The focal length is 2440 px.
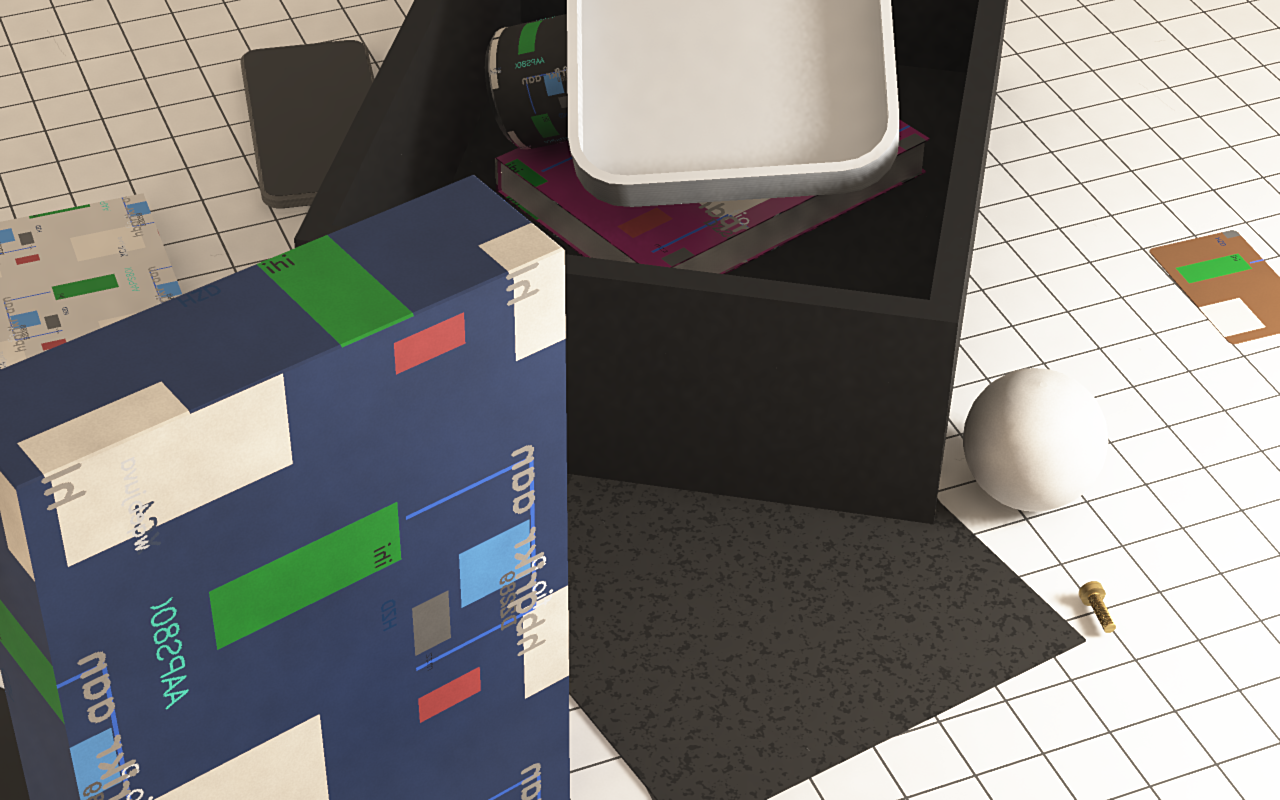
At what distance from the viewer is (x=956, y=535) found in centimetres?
113.2

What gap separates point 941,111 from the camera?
1397 millimetres

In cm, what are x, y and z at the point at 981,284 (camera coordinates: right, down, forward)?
(17.9, -6.1, 128.1)

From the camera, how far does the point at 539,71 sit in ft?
4.17

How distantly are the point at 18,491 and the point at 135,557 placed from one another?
0.186 feet

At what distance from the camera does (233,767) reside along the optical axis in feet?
2.82

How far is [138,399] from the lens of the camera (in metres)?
0.76

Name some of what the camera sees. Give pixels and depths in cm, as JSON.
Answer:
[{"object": "bolt", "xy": [1095, 600], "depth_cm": 109.2}, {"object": "ball", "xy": [1035, 439], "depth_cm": 110.3}]

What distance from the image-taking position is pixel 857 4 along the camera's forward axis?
4.052ft

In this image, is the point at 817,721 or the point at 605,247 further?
the point at 605,247

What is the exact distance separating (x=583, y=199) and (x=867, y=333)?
0.26 meters

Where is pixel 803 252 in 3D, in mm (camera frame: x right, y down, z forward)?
(87, -78, 1293)

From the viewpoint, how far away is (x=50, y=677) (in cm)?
78.6

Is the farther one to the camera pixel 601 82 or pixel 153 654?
pixel 601 82

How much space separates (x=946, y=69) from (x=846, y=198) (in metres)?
0.16

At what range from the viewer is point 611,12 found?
1.25 metres

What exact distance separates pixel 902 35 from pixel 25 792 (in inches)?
27.28

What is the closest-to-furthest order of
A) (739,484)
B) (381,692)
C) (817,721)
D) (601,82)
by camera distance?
(381,692), (817,721), (739,484), (601,82)
